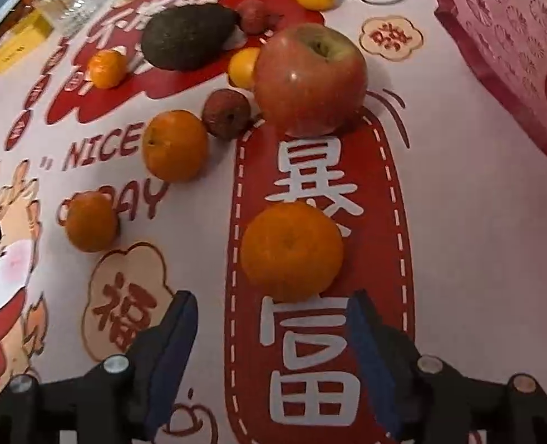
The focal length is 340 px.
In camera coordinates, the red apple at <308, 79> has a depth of 15.7 cm.
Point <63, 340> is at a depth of 19.6 cm.
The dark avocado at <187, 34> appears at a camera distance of 22.6 cm.
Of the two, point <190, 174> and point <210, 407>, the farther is point <190, 174>.
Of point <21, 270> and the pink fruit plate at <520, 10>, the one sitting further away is point <21, 270>.
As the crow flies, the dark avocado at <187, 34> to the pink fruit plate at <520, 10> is 25.6 cm.
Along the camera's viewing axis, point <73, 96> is 31.6 cm out.
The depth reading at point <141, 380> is 7.4 cm.
